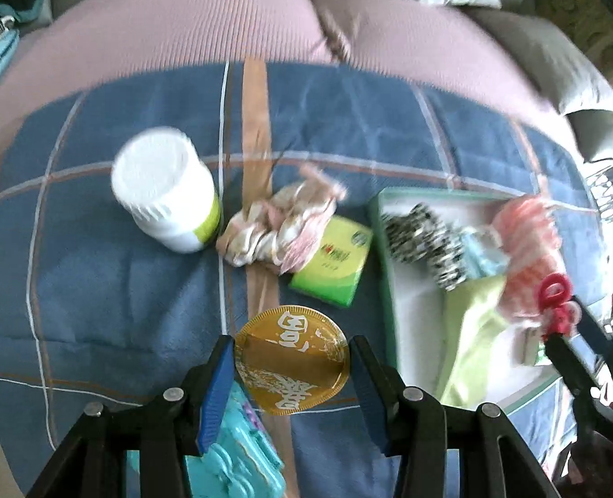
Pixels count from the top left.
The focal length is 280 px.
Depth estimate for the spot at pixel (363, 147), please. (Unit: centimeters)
27.3 centimeters.
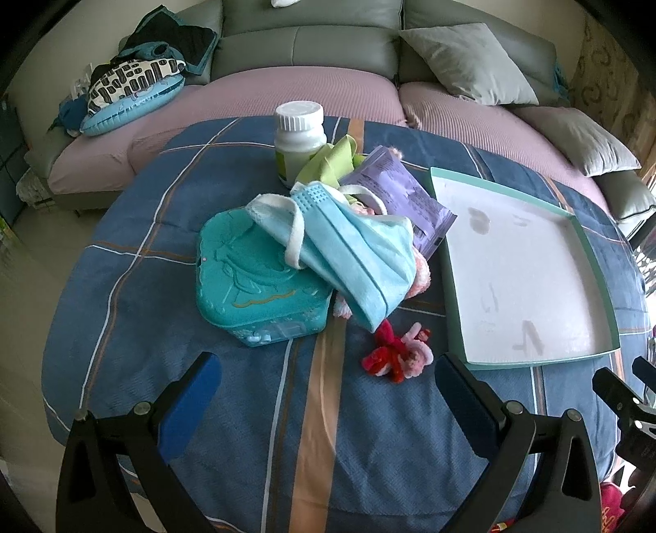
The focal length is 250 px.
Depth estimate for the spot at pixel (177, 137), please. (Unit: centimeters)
37.3 centimeters.
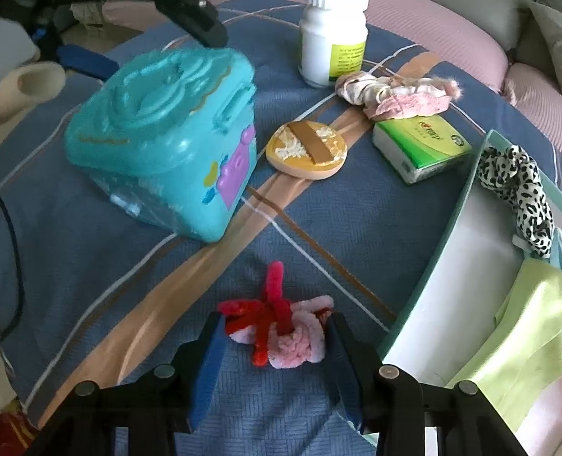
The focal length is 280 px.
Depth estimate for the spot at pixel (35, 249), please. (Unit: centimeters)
14.5 centimeters.
